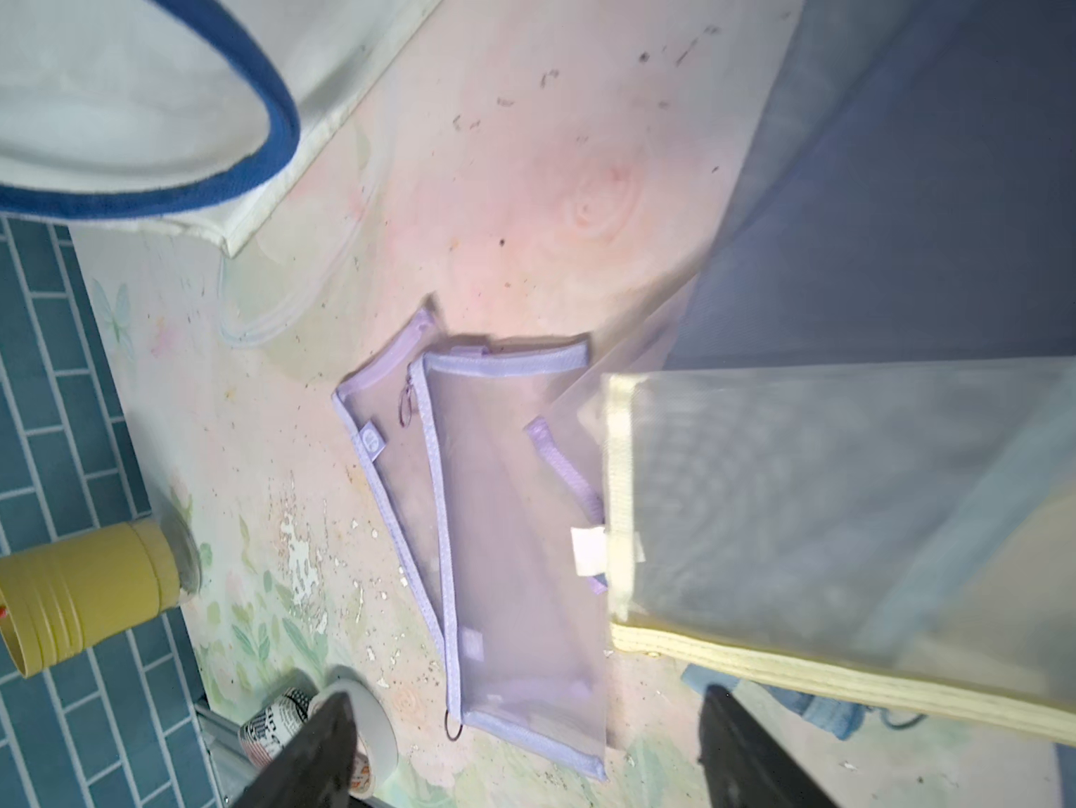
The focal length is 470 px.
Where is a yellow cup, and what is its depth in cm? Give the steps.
Location: (75, 590)
Opposite edges: (63, 540), (106, 637)
Size in pixels = √((106 − 63)² + (637 − 540)²) = 106 px
True size ≈ 10.4 cm
Depth = focal length × true size / size in pixels = 470 × 10.4 / 106 = 46.1 cm
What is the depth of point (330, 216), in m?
0.318
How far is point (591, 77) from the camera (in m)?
0.208
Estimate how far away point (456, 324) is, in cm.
27.7
